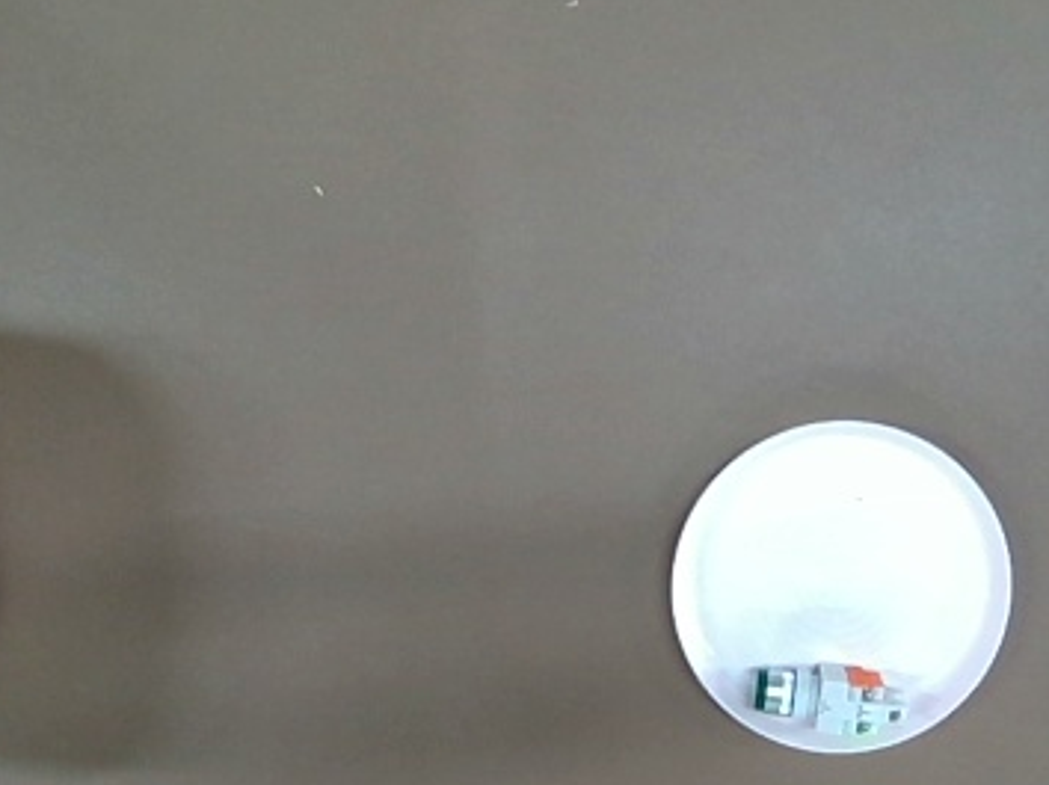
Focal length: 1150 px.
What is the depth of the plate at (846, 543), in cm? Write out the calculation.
True size ~ 18.4 cm
Opposite edges: (674, 586), (1011, 586)
Apparent size = 1011 - 674 = 337 px
Depth = focal length * true size / apparent size = 1150 * 18.4 / 337 = 62.8 cm
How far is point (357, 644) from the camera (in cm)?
65.9
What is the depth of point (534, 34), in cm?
59.9
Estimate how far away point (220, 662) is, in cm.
66.4
